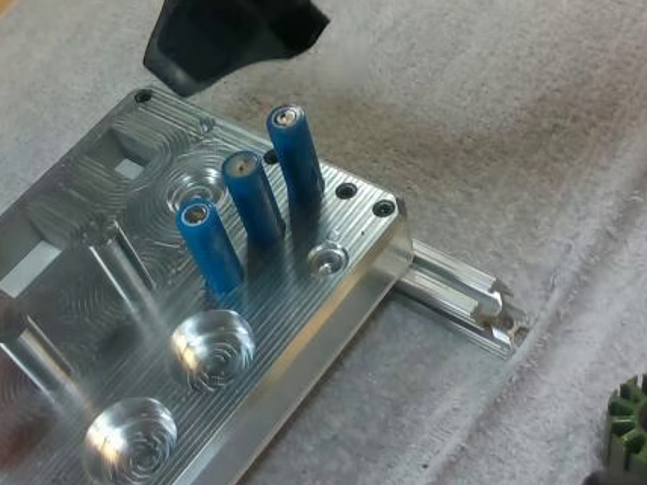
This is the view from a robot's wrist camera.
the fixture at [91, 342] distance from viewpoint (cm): 41.4
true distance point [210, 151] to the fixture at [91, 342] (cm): 11.9
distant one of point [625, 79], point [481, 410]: point [625, 79]
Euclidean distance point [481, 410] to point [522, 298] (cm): 6.4
